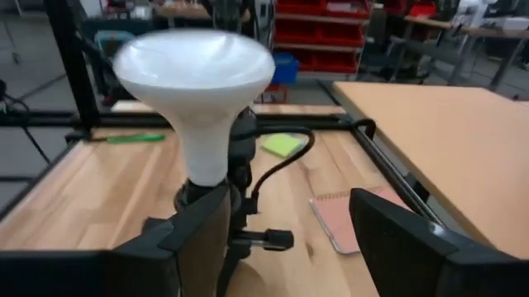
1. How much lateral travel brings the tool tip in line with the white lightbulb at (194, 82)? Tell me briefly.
Around 4.9 cm to the left.
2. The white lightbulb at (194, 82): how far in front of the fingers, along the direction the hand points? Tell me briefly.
About 5.3 cm, forward only.
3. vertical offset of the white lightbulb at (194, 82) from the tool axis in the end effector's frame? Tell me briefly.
Jog 3.9 cm up.
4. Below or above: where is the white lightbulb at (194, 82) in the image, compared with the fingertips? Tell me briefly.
The white lightbulb at (194, 82) appears above the fingertips in the image.
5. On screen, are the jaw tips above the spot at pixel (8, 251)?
Yes.
